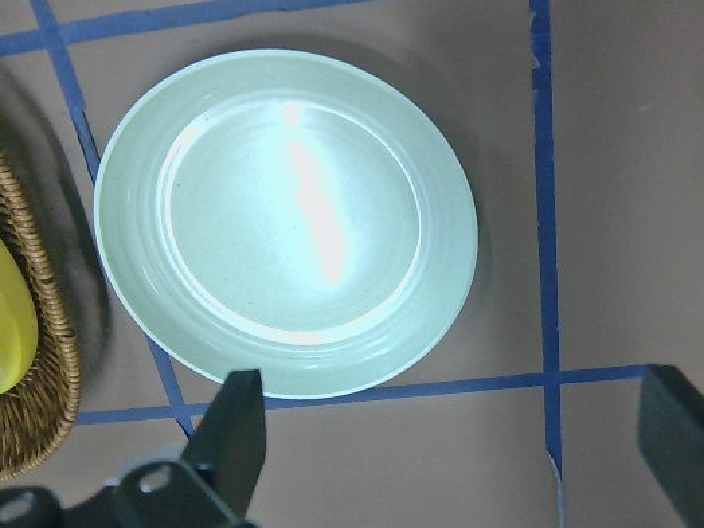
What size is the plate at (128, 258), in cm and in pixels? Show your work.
Real span: about 19.5 cm
Opposite edges: (96, 224), (476, 224)
Apparent span = 476 - 96 = 380 px
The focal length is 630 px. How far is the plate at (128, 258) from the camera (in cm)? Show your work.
Distance from the camera = focal length * real span / apparent span = 630 * 19.5 / 380 = 32.3 cm
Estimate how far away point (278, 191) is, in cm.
33.3
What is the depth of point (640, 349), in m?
0.377
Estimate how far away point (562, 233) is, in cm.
34.6
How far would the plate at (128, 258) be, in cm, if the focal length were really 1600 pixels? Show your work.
Distance from the camera = focal length * real span / apparent span = 1600 * 19.5 / 380 = 82.1 cm
